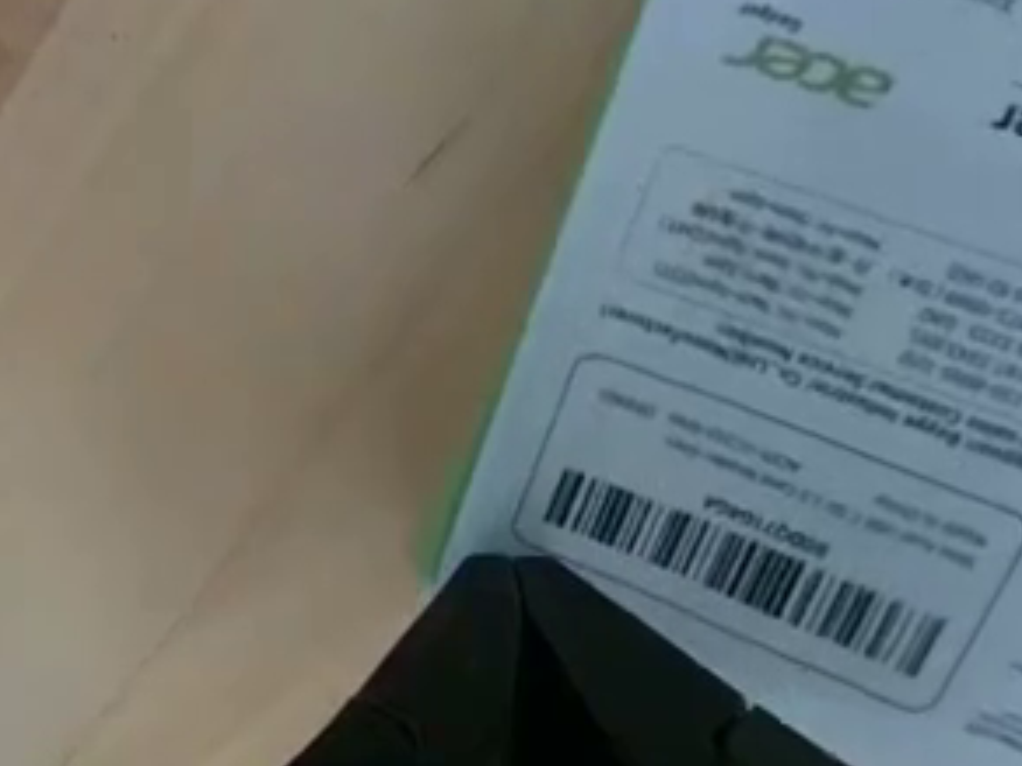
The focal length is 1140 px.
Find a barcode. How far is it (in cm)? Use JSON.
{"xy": [729, 561], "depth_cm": 10.3}
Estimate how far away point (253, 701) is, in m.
0.12
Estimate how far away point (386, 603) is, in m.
0.12
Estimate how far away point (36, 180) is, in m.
0.11
